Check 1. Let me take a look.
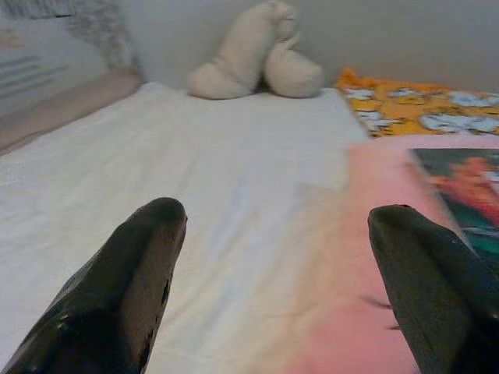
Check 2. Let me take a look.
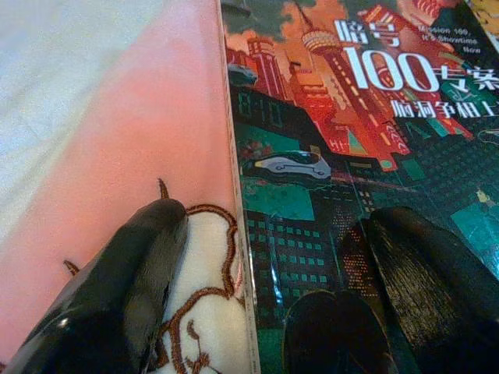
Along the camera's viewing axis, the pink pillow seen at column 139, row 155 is 12.5 cm out.
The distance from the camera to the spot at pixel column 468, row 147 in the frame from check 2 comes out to 12.6 cm.
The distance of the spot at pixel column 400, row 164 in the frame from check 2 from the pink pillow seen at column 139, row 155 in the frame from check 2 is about 10.0 cm.
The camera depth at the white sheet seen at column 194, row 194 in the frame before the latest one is 52.2 cm.
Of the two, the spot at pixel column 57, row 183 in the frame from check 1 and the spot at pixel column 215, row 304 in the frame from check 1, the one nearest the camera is the spot at pixel column 215, row 304 in the frame from check 1.
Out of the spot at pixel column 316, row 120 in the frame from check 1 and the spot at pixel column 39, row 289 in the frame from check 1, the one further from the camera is the spot at pixel column 316, row 120 in the frame from check 1.
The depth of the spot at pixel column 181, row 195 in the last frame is 11.6 cm.
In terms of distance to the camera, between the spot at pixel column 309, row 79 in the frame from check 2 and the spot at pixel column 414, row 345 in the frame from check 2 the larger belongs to the spot at pixel column 309, row 79 in the frame from check 2.
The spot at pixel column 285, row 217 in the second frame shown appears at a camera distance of 10.0 cm.
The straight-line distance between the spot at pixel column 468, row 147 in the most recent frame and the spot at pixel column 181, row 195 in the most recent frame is 11.4 cm.
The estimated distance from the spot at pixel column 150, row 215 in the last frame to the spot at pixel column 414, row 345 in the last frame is 7.6 cm.
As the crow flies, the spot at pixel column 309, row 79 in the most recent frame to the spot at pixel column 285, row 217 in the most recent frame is 6.5 cm.
